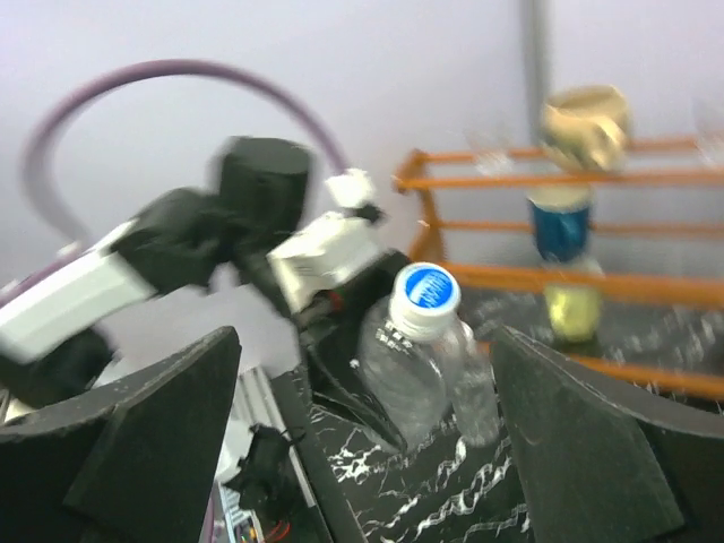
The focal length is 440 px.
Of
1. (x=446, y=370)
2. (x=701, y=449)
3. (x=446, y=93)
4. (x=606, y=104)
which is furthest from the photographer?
(x=446, y=93)

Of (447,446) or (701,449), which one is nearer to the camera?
(701,449)

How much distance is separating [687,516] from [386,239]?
833 mm

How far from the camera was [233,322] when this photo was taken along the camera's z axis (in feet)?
2.716

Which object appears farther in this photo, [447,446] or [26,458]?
[447,446]

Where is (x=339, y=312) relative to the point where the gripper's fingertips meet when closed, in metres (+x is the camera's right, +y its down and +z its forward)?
(-0.016, 0.004, 0.140)

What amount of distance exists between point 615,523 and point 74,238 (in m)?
0.760

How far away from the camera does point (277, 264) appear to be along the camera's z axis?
258 millimetres

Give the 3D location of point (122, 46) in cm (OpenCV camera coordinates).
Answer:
(-32.4, -30.5, 58.3)

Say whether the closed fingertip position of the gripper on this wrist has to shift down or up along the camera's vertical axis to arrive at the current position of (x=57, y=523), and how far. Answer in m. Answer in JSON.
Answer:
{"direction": "down", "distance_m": 0.017}

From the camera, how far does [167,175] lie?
0.673 meters

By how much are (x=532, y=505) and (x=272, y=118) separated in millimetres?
691

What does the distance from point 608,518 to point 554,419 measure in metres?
0.023

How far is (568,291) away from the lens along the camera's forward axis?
64.0 centimetres

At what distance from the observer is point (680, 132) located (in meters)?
0.667

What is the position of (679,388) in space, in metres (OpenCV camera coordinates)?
(0.431, 0.155, 0.603)

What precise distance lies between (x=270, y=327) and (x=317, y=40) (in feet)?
1.678

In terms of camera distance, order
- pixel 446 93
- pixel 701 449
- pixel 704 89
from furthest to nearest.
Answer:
pixel 446 93 → pixel 704 89 → pixel 701 449

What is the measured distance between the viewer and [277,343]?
0.887 meters

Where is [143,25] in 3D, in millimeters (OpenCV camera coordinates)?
(-297, -333, 582)

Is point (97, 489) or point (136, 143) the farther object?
point (136, 143)

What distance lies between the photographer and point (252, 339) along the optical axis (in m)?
0.862

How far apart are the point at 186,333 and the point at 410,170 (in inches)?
19.23

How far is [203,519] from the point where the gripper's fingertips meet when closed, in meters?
0.070

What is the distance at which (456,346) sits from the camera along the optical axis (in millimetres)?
240

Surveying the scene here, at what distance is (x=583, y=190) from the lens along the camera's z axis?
1.895 ft

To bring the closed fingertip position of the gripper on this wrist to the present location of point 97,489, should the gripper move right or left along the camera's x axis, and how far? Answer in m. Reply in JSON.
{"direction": "left", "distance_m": 0.042}
